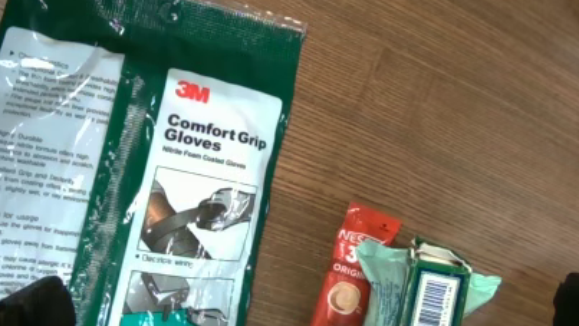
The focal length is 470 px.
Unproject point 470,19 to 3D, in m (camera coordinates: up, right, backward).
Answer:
(0.091, 0.115, -0.285)

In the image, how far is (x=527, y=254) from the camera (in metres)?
0.298

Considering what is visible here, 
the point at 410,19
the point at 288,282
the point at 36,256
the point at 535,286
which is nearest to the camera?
the point at 36,256

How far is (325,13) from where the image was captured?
10.16 inches

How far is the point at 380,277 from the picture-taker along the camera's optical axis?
0.778ft

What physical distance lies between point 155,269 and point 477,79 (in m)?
0.217

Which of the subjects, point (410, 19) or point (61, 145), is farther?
point (410, 19)

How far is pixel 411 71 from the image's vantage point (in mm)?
274

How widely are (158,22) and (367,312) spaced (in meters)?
0.185

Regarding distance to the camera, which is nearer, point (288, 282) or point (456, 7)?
point (288, 282)

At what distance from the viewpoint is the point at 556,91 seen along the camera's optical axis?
305 millimetres

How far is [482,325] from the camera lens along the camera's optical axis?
28.8cm

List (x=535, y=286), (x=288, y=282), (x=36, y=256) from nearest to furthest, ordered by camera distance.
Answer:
(x=36, y=256)
(x=288, y=282)
(x=535, y=286)

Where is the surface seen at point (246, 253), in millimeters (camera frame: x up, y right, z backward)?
(-44, -21, -235)

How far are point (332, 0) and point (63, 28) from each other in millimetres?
138

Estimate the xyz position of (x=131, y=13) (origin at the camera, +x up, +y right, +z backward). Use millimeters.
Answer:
(72, -76, -225)

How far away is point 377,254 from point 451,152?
3.33 inches

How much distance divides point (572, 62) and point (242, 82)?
0.234 metres

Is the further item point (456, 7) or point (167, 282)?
point (456, 7)

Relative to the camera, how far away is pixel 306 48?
0.837 feet

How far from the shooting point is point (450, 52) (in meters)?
0.281

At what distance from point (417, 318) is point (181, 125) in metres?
0.137

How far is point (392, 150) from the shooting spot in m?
0.270
